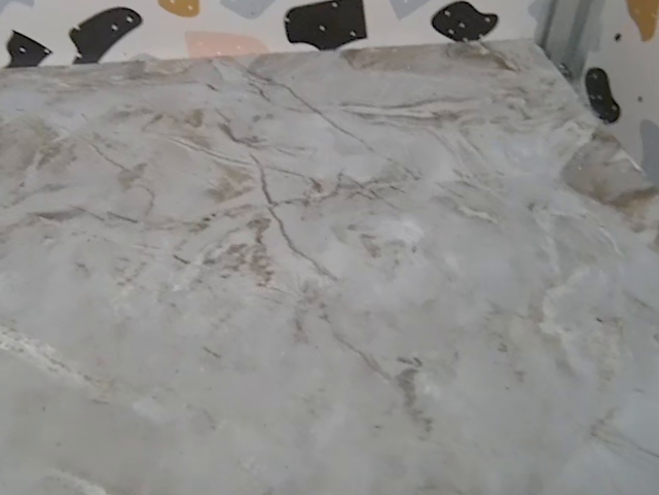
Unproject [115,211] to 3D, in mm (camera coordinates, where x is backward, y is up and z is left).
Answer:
(-329, 15, 104)

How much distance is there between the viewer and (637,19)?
1.492ft

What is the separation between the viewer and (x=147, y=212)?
33.1cm

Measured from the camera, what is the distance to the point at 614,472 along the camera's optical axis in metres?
0.243

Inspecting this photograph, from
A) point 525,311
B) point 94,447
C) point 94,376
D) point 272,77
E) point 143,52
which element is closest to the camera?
point 94,447

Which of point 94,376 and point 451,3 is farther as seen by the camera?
point 451,3

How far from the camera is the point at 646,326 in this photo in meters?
0.296

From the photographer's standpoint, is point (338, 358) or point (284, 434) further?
point (338, 358)

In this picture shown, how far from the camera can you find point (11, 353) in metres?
0.262

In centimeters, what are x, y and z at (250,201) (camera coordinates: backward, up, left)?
(-34.3, 2.0, 4.0)

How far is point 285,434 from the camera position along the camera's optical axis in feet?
0.802

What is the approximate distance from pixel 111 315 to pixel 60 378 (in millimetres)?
35

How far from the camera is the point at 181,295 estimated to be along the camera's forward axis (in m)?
0.292

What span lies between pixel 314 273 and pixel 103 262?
0.094m

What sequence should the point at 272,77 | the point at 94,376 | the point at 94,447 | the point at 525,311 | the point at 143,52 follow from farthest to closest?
the point at 143,52 → the point at 272,77 → the point at 525,311 → the point at 94,376 → the point at 94,447

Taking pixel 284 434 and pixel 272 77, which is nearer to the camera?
pixel 284 434

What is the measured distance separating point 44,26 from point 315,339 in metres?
0.296

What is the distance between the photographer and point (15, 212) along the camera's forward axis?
32.5 cm

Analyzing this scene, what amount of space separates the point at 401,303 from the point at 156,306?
104mm

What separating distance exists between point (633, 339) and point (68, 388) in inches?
8.93

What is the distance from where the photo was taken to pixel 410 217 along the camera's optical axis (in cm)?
34.0

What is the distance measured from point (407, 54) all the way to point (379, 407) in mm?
270

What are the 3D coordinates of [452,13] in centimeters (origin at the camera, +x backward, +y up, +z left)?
(-50.1, 15.0, -8.5)
